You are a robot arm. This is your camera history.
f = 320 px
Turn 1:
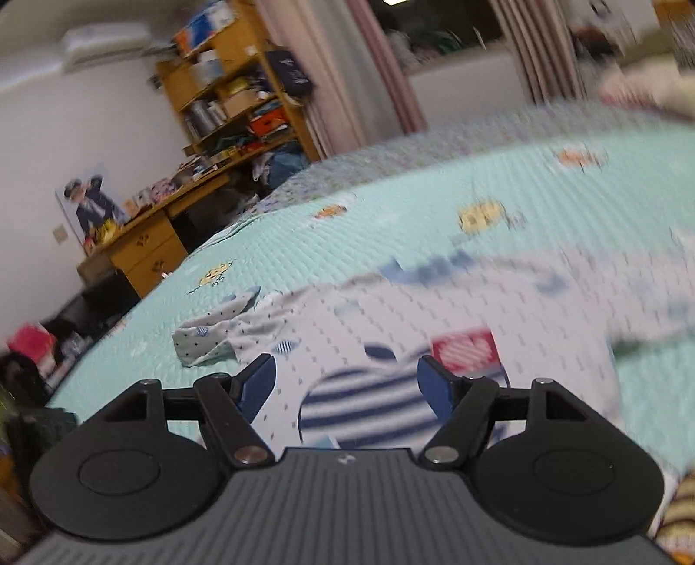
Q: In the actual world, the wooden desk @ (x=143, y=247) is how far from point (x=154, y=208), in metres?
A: Approx. 0.22 meters.
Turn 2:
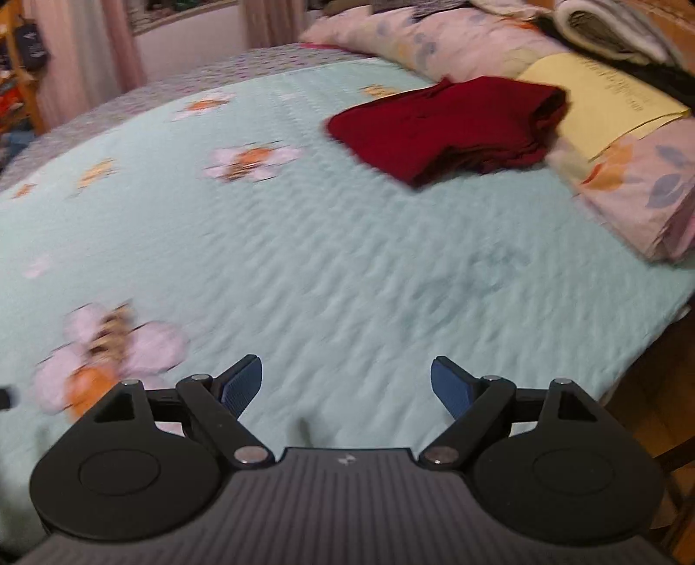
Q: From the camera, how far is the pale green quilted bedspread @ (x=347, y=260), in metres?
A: Approx. 0.25 meters.
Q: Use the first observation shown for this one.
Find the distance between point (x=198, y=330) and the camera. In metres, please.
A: Approx. 0.42 meters.
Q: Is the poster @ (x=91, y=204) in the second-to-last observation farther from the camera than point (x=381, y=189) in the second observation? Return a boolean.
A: True
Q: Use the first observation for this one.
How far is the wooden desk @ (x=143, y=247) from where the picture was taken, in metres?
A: Approx. 1.41 meters.
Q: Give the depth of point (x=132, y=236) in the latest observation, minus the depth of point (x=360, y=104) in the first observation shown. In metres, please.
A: -1.81 meters.
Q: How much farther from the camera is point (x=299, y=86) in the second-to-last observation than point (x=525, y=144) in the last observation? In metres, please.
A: 1.68 meters.
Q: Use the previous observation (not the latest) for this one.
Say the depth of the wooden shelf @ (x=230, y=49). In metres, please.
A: Approx. 1.82 meters.
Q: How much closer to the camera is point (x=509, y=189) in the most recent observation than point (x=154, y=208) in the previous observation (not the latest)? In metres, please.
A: 1.15 meters.
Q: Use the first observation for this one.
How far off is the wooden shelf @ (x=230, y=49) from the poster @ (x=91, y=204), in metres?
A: Approx. 1.46 meters.
